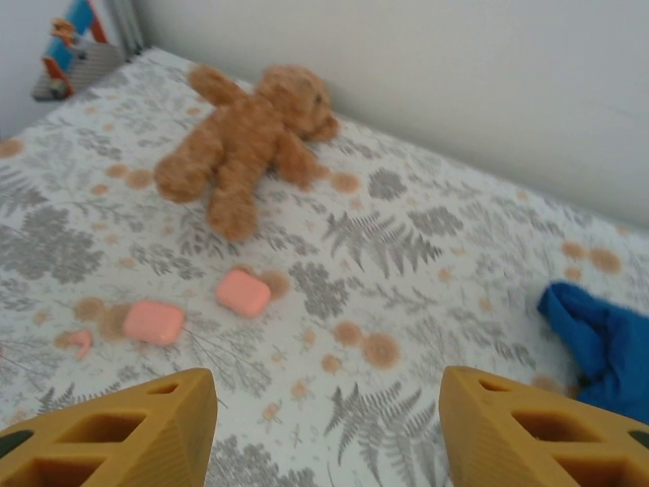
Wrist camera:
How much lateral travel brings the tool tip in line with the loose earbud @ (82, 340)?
26.0 cm left
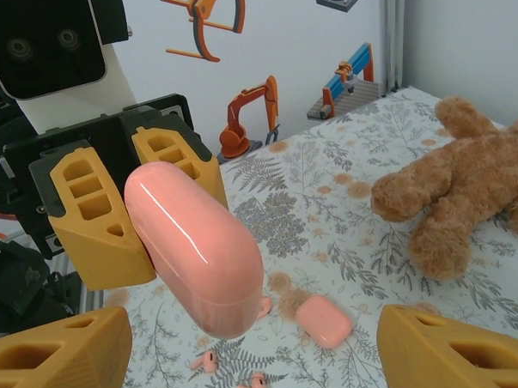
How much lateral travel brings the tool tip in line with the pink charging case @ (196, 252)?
1.6 cm left
